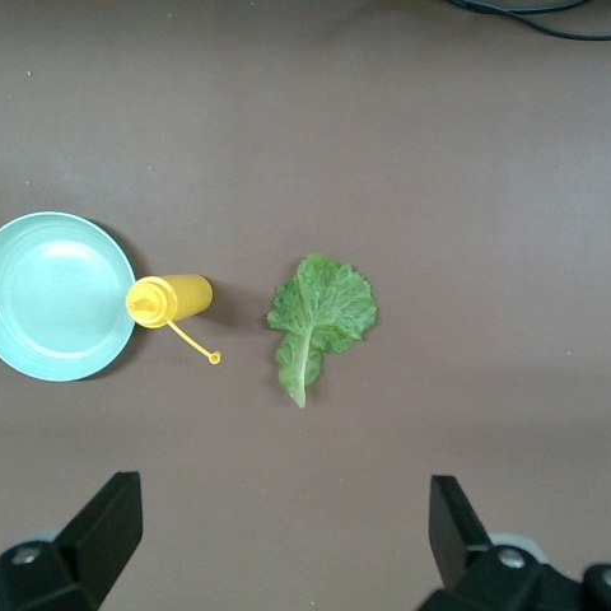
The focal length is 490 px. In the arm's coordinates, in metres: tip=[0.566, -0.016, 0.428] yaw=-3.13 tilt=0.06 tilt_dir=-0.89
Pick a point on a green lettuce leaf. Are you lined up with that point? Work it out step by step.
Green lettuce leaf: at (323, 308)
Where the gripper would land: (322, 333)
Gap right in the picture ~ 0.002 m
Gap up in the picture ~ 0.029 m
Picture right, in the arm's axes = (cos(yaw), sin(yaw)) = (cos(-3.13), sin(-3.13)) = (-1.000, -0.012)
Picture up, in the arm's axes = (-sin(yaw), cos(yaw)) = (0.012, -1.000)
Move = gap right * picture right + gap up * picture up = 0.002 * (-1.000, -0.012) + 0.029 * (0.012, -1.000) = (-0.002, -0.029) m
Target = tip + move = (0.566, -0.016) + (-0.002, -0.029) = (0.564, -0.045) m
Length of the move = sqrt((-0.002)**2 + (-0.029)**2) = 0.029 m
Lined up (within 0.02 m)? 0.029 >= 0.02, so no
